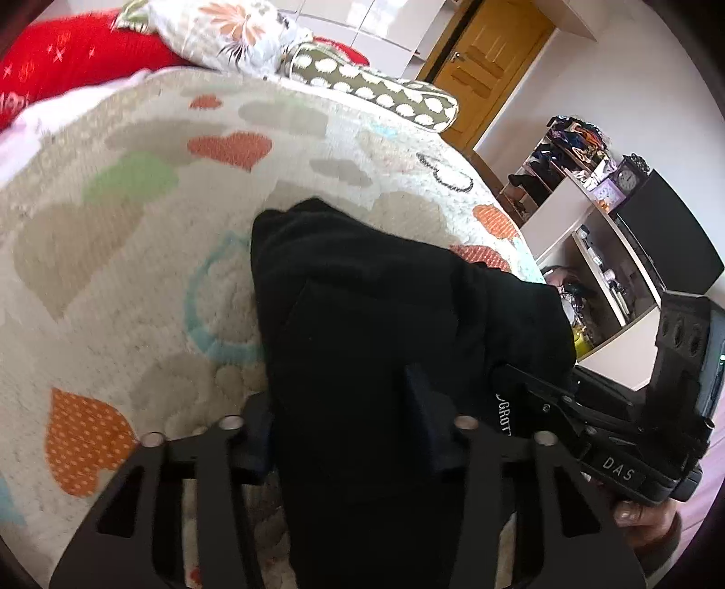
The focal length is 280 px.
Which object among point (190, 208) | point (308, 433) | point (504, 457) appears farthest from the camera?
point (190, 208)

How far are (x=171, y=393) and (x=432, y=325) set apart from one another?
0.435ft

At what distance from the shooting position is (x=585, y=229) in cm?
107.0

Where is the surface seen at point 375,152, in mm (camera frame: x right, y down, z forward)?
(37, -195, 342)

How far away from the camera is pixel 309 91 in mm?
449

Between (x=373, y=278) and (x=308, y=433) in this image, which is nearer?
(x=308, y=433)

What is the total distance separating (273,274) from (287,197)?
11.4 centimetres

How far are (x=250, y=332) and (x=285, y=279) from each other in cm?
3.9

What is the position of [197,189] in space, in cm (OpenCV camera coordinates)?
(-12.1, -8.7, 18.9)

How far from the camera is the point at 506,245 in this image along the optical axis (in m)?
0.32

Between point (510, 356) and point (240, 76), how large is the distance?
603mm

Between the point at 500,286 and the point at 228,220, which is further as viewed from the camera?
the point at 228,220

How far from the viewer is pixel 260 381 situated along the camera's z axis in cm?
13.2

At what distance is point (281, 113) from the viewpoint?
0.31 meters

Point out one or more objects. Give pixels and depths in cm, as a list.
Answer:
- heart-patterned bedspread (136, 254): 13.8 cm
- black pants (363, 326): 12.4 cm

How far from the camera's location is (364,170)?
30.0 cm

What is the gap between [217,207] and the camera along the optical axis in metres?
0.19

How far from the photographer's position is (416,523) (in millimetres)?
90
